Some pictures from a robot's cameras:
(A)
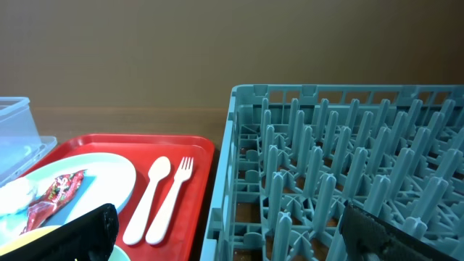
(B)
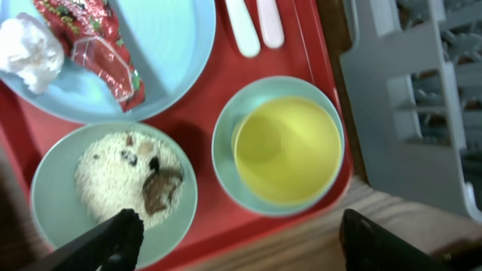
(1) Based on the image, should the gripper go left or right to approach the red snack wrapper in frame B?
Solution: Left
